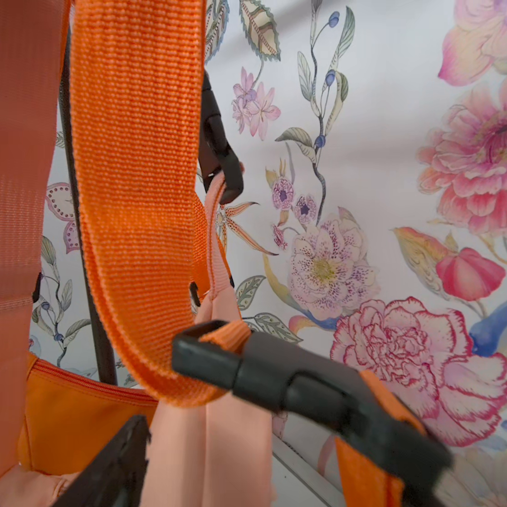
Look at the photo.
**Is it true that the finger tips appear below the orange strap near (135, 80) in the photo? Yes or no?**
Yes.

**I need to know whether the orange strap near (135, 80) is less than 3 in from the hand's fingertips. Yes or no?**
No.

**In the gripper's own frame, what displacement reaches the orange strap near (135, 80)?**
Left: 1.1 in / up: 3.6 in / forward: 0.8 in.

